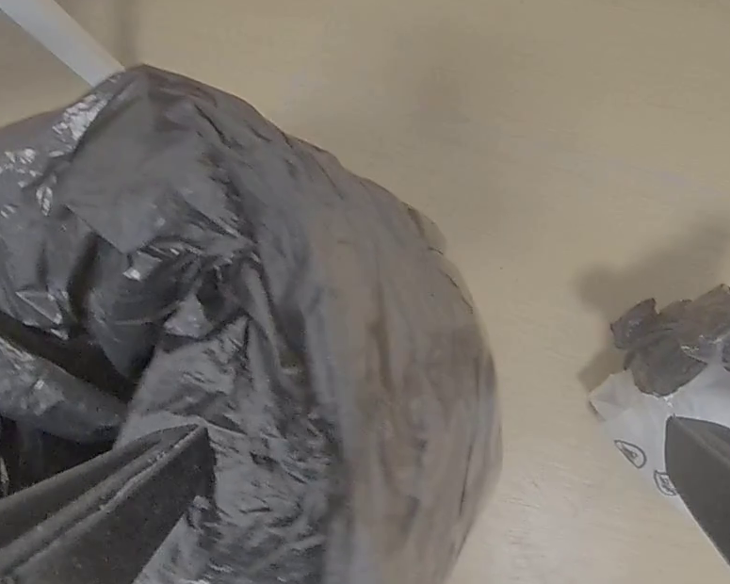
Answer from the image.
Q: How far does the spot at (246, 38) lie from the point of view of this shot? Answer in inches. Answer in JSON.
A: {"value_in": 16.4}
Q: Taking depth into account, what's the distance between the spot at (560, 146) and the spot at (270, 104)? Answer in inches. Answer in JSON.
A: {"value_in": 9.7}
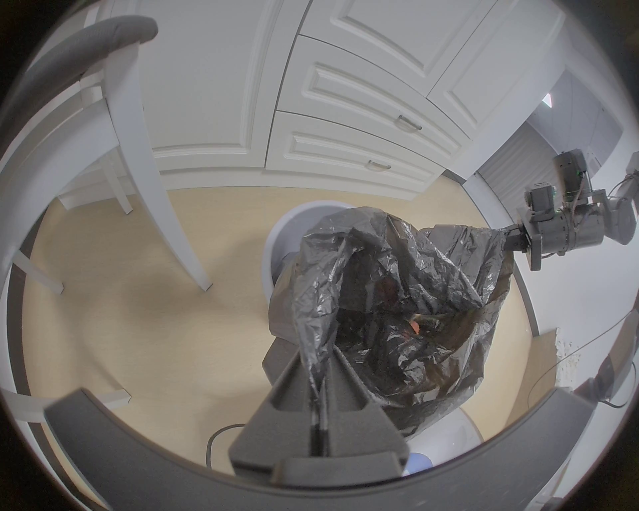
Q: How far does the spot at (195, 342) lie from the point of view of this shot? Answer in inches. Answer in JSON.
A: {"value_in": 11.5}
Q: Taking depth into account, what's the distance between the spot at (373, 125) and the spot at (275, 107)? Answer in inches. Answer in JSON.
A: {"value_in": 11.2}
